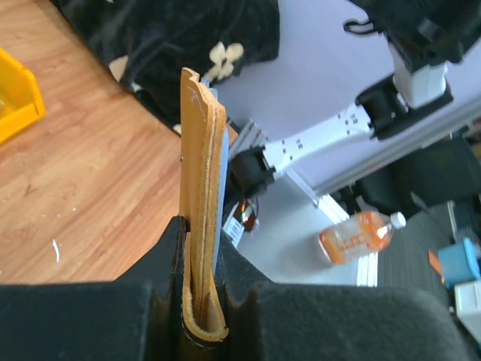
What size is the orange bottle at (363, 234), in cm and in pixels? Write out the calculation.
Physical span: about 20.2 cm
Opposite edges: (325, 253), (403, 215)
Span in pixels = sqrt((403 - 325)^2 + (253 - 215)^2) = 87 px
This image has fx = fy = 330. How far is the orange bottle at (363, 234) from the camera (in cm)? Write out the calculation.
Depth = focal length * physical span / span in pixels = 330 * 20.2 / 87 = 76.6 cm
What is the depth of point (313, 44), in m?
0.753
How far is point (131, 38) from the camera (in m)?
0.606
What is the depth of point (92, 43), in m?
0.655
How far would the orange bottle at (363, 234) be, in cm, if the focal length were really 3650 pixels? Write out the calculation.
Depth = focal length * physical span / span in pixels = 3650 * 20.2 / 87 = 847.5 cm
